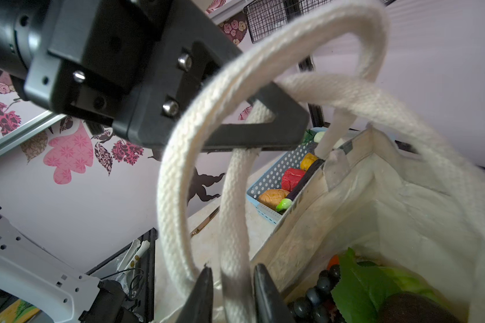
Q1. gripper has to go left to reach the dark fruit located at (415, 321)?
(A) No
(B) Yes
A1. A

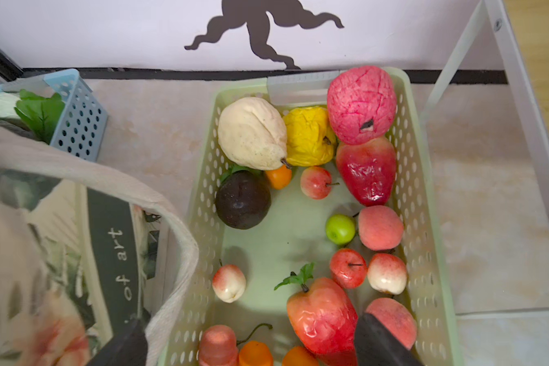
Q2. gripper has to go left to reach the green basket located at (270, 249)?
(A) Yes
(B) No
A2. B

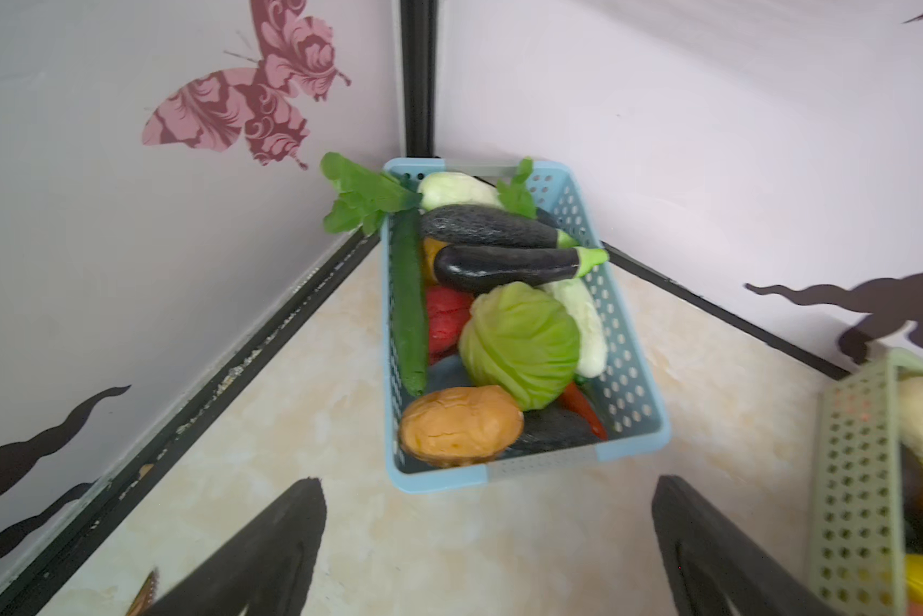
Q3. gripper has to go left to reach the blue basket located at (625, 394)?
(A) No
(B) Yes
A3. A

